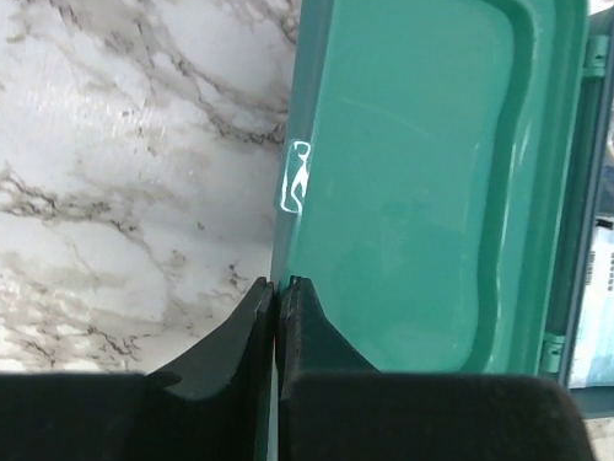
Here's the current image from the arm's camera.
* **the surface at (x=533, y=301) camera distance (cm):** 22
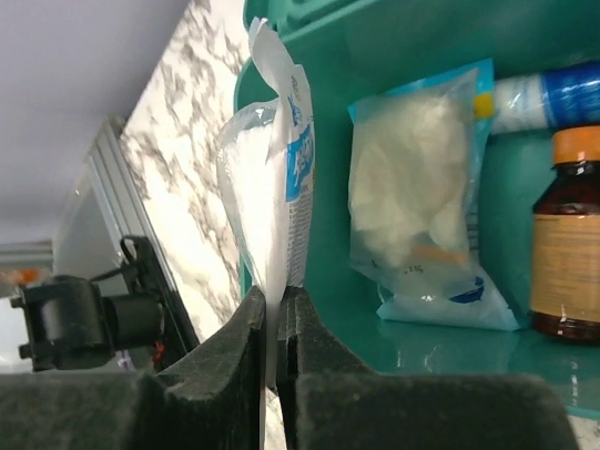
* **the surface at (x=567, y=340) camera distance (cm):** 20
